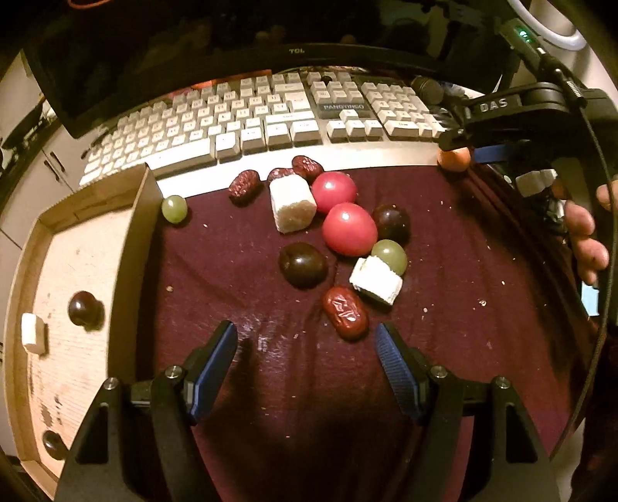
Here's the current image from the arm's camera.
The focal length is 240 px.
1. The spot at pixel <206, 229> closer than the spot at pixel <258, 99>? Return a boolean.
True
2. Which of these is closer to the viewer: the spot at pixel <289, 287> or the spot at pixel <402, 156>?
The nearer one is the spot at pixel <289, 287>.
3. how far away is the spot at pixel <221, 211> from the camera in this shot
Approximately 17.5 cm.
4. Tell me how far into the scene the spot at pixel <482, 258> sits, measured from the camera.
Roughly 15.3 cm from the viewpoint.
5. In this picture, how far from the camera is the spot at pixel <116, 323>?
Around 9.9 cm.
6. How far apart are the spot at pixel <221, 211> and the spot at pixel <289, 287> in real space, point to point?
It's about 8.4 cm.
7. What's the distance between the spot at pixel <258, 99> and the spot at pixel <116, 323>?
My estimate is 23.6 cm.
